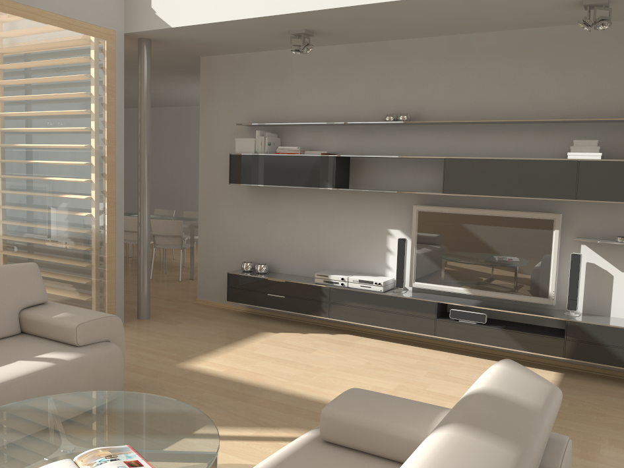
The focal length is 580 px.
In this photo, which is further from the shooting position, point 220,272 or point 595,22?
point 220,272

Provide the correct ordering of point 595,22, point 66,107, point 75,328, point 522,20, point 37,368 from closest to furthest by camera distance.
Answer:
point 37,368 < point 75,328 < point 595,22 < point 522,20 < point 66,107

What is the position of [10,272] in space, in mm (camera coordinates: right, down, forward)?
(-1896, 242, 3713)

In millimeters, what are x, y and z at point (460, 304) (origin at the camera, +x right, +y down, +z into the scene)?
(1221, 582, 4781)

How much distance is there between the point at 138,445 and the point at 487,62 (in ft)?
13.0

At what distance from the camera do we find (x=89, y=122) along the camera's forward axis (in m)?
5.10

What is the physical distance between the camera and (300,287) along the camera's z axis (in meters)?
5.55

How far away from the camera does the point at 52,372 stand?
10.4ft

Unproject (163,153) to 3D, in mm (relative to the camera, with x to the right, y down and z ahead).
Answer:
(-2984, -1609, 11788)

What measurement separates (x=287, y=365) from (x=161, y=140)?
8.29m

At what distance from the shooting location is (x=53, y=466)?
215 centimetres

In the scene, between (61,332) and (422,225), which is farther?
(422,225)

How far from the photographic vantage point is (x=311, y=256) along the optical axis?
19.1 ft

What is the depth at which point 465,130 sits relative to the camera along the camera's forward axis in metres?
4.95

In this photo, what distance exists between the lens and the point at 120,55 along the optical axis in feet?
17.5

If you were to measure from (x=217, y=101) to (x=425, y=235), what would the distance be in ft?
8.89

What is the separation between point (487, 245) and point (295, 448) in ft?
10.1

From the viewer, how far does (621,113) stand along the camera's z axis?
436cm

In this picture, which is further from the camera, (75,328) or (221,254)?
(221,254)

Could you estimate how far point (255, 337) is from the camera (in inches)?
208

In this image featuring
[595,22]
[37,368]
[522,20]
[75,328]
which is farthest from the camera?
[522,20]

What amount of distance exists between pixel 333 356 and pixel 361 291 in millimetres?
700

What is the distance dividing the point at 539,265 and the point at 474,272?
0.53m
